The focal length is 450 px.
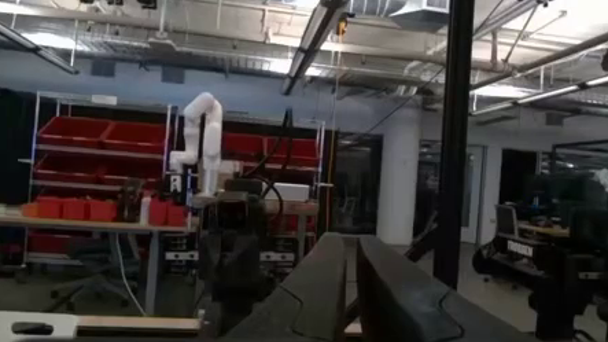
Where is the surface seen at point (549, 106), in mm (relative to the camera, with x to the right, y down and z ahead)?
(2670, -699, 4736)

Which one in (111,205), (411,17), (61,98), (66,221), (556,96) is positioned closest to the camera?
(66,221)

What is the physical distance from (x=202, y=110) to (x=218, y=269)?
2188 mm

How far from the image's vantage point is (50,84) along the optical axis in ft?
15.538

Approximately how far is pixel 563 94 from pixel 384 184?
6.833 feet

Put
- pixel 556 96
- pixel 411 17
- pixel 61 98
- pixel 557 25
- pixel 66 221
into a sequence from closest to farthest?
pixel 66 221 → pixel 411 17 → pixel 557 25 → pixel 61 98 → pixel 556 96

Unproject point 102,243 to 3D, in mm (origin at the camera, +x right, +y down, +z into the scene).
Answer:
(-1695, 615, 3766)

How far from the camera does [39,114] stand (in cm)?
411.6

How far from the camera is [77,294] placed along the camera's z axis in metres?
3.544

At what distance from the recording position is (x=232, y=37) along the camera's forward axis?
13.915 feet

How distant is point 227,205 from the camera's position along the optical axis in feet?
2.072

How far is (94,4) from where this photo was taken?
4.014 metres

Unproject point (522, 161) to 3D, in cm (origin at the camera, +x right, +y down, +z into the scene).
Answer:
(236.4, -10.2, 472.4)

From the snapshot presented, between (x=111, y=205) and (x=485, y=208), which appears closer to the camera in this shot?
(x=111, y=205)

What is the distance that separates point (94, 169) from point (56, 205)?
3.202 feet

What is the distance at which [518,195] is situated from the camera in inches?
183.79

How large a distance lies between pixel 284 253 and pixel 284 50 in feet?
13.878

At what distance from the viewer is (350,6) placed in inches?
133.39

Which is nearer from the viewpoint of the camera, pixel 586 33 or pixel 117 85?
pixel 586 33

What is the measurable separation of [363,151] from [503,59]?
1.733 meters

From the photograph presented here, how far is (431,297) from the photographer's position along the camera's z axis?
0.072 m

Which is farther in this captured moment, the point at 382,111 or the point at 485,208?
the point at 382,111

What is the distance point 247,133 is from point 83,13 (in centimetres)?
179.1
